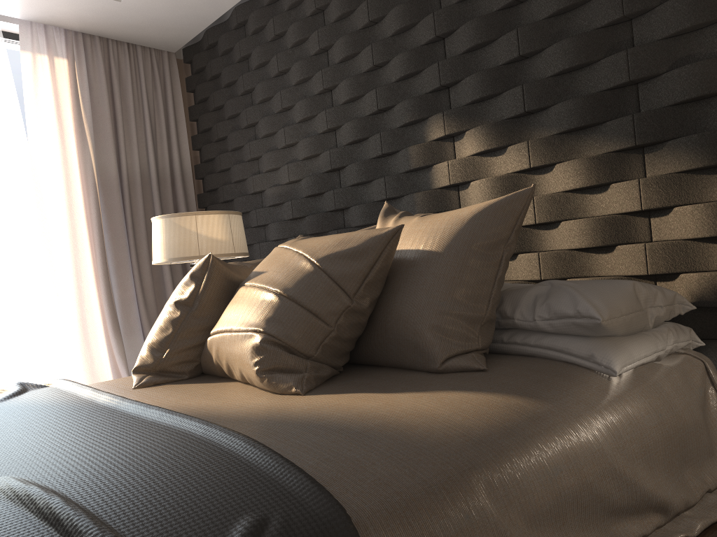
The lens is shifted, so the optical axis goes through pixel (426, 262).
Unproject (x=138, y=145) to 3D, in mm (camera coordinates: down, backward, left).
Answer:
(-778, -4080, 1906)

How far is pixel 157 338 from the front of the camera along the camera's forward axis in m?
1.86

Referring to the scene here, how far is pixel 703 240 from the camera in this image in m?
1.80

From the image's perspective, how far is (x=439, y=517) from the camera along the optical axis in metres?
0.95

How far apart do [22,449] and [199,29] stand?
11.1ft

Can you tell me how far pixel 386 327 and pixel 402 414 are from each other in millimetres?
467

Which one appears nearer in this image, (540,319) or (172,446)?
(172,446)

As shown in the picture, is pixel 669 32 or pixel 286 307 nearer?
pixel 286 307

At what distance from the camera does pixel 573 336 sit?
63.0 inches

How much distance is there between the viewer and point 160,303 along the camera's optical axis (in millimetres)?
4068

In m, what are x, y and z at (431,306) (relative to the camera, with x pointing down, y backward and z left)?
(0.12, -1.60, -0.01)

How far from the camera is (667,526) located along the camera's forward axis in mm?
1347

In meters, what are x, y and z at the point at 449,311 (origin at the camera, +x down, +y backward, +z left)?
(0.13, -1.59, -0.06)

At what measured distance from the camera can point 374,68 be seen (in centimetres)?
280

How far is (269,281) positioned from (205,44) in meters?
2.90

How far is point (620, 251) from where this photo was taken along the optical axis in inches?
77.7

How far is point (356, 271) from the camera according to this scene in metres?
1.62

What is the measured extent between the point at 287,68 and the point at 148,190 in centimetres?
148

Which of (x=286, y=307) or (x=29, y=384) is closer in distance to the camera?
(x=286, y=307)

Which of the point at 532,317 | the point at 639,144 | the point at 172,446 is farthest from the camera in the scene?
the point at 639,144

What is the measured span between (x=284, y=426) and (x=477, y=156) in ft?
4.85

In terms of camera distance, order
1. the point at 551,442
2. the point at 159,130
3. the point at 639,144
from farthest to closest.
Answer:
the point at 159,130 → the point at 639,144 → the point at 551,442

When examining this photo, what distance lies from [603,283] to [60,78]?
3500mm
